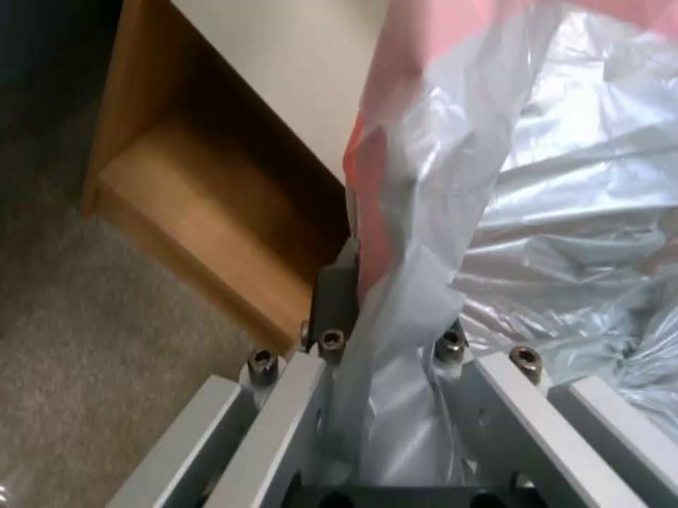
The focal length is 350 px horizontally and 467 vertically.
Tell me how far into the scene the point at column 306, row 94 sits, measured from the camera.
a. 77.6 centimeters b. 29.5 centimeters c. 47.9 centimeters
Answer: b
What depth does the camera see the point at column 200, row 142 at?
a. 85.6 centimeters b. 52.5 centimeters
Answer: b
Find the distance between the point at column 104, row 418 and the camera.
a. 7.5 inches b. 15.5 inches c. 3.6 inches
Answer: b
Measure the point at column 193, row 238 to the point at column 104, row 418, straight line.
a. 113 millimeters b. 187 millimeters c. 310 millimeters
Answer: b
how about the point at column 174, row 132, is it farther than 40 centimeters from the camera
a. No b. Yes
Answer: b
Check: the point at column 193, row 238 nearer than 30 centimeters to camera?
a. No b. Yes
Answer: a
